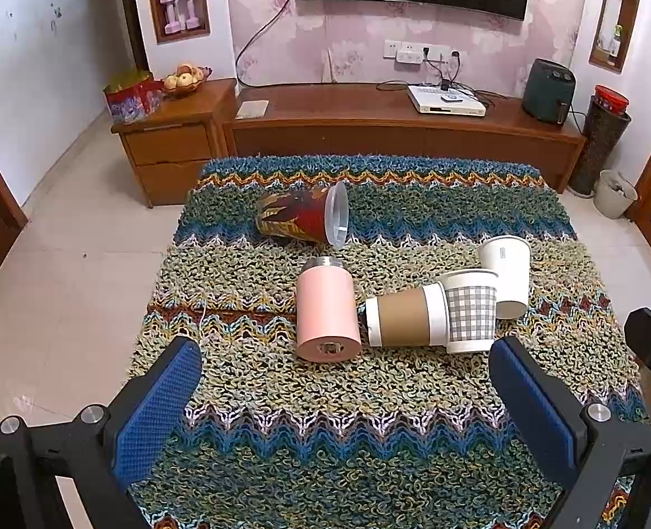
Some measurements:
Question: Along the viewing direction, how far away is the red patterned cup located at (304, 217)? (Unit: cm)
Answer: 43.1 centimeters

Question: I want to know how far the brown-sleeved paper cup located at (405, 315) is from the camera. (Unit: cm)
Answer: 33.9 centimeters

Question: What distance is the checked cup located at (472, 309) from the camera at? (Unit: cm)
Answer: 32.8 centimeters

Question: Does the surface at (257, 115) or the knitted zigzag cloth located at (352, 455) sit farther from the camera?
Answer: the surface at (257, 115)

